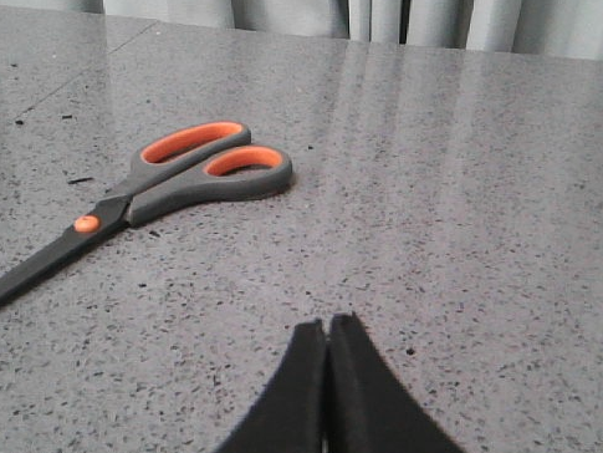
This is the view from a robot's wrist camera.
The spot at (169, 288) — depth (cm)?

It's about 24.7 centimetres away.

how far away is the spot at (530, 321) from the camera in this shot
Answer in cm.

Depth: 23.5 centimetres.

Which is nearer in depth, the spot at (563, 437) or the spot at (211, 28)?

Pretty sure it's the spot at (563, 437).

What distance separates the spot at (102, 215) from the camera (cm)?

It's about 27.8 centimetres away.

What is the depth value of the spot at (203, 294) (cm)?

Around 24.4 centimetres.

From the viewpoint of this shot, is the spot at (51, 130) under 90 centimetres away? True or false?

True.

